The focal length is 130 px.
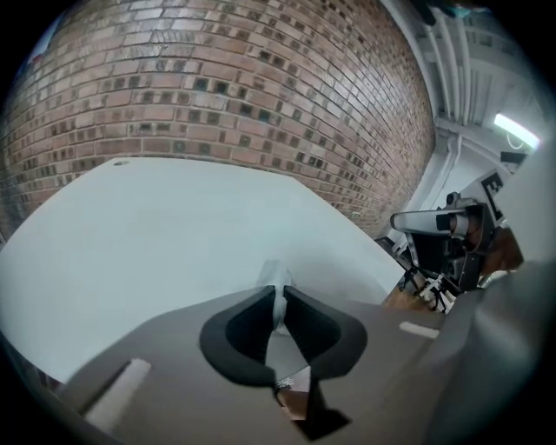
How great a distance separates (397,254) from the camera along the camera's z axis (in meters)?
1.968

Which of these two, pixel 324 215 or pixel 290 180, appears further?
pixel 290 180

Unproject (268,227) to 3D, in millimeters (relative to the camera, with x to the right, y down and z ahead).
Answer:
(-17, 10, 235)

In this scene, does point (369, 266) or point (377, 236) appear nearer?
point (369, 266)

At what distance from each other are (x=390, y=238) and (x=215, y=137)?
3304 millimetres

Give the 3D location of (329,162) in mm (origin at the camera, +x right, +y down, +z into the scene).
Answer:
(306, -351, 700)

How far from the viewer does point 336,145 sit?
2.128 feet

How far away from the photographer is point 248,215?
0.804 feet

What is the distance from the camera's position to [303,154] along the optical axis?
610 mm

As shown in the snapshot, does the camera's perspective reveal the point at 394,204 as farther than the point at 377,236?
No

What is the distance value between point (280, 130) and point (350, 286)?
0.601 metres

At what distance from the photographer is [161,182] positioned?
24.3 centimetres

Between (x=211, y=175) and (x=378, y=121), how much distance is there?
1.094m

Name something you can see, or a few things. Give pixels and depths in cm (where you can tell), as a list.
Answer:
- table (156, 234): 13.9 cm
- brick wall (217, 88)
- tissue (276, 276)

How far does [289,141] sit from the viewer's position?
0.546 metres

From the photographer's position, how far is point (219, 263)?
143 mm

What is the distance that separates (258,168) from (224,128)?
0.722 feet

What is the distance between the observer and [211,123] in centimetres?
38.6
